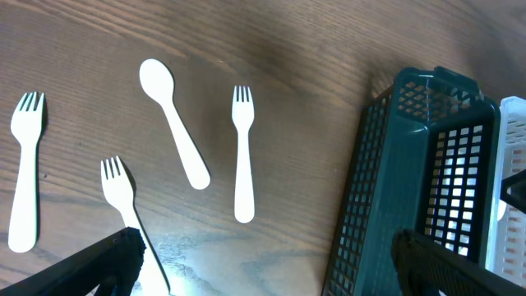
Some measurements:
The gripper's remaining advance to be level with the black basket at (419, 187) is 21.8 cm.
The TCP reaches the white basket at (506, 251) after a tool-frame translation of 31.6 cm right, 20.0 cm down and 18.1 cm forward.
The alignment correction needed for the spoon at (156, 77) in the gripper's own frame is 12.5 cm left and 1.1 cm up.
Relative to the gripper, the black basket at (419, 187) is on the right.
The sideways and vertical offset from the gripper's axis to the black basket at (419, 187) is 20.1 cm right and 12.6 cm down.
